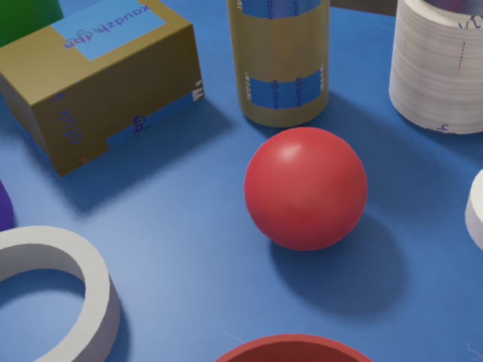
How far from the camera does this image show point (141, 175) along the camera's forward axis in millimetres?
419

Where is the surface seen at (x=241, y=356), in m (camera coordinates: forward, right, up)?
(0.235, 0.000, -0.063)

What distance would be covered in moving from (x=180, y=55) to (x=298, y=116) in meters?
0.088

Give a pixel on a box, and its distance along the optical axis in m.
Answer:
(99, 78), 0.399 m

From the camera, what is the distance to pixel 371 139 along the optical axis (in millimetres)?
423

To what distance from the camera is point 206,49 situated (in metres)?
0.505

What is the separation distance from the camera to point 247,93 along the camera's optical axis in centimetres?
42.0

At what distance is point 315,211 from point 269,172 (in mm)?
30

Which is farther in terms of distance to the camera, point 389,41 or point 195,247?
point 389,41

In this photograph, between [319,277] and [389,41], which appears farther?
[389,41]

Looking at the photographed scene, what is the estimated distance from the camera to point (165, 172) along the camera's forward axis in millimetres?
419

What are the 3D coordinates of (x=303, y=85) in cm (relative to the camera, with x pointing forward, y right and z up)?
(40.7, 3.9, 6.0)

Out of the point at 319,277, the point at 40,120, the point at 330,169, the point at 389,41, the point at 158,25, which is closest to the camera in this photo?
the point at 330,169

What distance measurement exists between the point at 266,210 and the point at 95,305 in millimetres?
98

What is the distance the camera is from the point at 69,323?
349 millimetres

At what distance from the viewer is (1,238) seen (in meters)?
0.362

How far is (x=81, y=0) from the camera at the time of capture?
1.869 feet

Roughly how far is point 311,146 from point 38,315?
173mm
